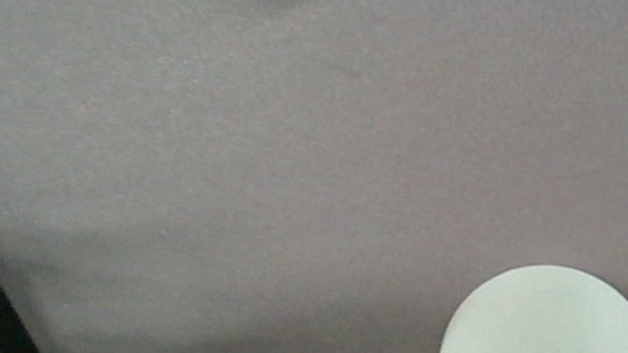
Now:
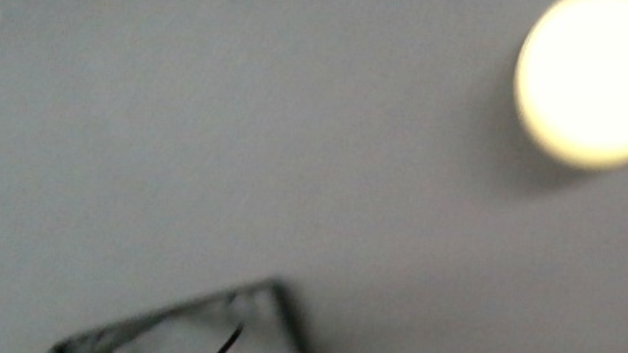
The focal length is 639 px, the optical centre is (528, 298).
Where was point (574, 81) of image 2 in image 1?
out of view
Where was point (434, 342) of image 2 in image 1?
[180, 253]
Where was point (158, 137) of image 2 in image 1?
out of view
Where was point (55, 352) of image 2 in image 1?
out of view
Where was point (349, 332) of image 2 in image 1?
[50, 243]
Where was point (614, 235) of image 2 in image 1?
[430, 57]
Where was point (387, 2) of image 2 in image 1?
out of view
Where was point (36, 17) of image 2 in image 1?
out of view
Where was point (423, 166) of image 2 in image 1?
out of view
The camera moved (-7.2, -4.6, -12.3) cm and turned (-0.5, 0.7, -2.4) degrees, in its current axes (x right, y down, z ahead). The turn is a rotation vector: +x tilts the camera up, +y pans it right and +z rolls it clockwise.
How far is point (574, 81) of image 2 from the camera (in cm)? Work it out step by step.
Match in image 1: out of view, so can't triangulate
Depth by eye ≈ 21.9 cm
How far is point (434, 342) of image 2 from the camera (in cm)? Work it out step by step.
Match in image 1: (180, 253)
Lens distortion: small
Corrected for the turn = (180, 253) rotated by (0.5, -0.7, 2.4) degrees = (172, 232)
Disparity in x = 172 - 434 = -262 px
Pixels from centre = 172 - 528 = -356 px
Depth = (focal length * move right - pixels from centre * move ahead) / disparity = (639 * (-7.2) - (-356) * (-12.3)) / (-262) = (-4600.8 - 4378.8) / (-262) = -8979.6 / (-262) = 34.3 cm
